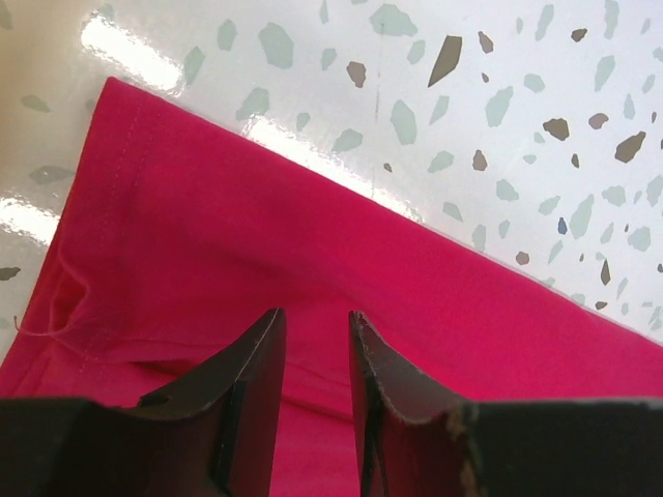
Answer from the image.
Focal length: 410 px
Input: Verify: the spot at pixel 524,407 has smaller depth from the camera than the spot at pixel 403,38.
Output: Yes.
Input: For this image, determine the depth of the spot at pixel 309,184. (Unit: m) Answer in a sentence.
Output: The distance between the camera and the spot at pixel 309,184 comes out to 0.178m.
Input: I want to know how far the spot at pixel 220,266 is from the camera. (Unit: m) Answer in a sentence.
Output: From the lens, the spot at pixel 220,266 is about 0.172m away.
Input: The spot at pixel 621,214 or the spot at pixel 299,148: which one is farther away from the camera? Answer in a sentence.
Output: Measured from the camera, the farther of the spot at pixel 621,214 and the spot at pixel 299,148 is the spot at pixel 621,214.
